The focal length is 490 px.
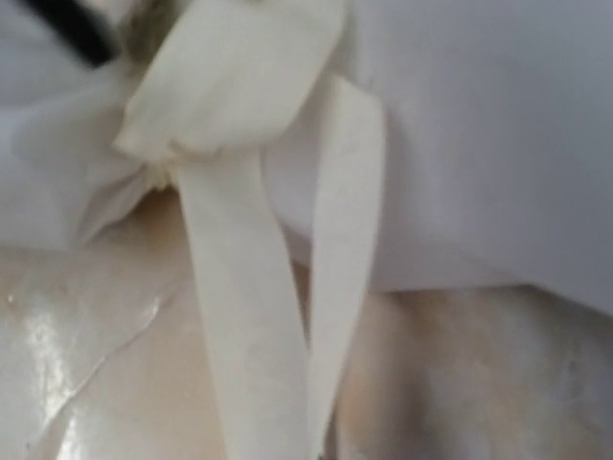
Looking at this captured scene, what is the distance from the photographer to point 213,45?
8.3 cm

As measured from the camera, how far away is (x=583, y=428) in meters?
0.131

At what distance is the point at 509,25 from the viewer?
7.9cm

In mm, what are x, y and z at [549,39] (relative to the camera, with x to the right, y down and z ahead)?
(44, -34, 77)

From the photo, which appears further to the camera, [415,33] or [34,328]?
[34,328]

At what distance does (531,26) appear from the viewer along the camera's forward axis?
78mm

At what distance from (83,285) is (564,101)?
0.130 m

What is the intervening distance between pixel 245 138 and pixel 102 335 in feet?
0.255

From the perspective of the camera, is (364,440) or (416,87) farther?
(364,440)

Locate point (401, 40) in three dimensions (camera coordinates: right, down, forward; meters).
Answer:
(0.018, -0.034, 0.084)

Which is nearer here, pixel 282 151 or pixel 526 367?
pixel 282 151

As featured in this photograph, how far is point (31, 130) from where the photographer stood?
0.276 feet

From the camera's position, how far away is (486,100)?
8.3 centimetres

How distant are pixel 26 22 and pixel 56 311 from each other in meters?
0.082

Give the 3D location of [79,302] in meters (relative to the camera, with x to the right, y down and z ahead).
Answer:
(-0.065, 0.021, 0.134)

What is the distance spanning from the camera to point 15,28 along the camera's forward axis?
0.085 meters

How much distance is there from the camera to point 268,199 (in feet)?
0.338

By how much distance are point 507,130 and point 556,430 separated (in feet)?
0.326

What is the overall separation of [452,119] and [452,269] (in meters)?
0.032

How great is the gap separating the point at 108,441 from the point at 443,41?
12.9cm

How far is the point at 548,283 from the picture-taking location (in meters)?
0.091
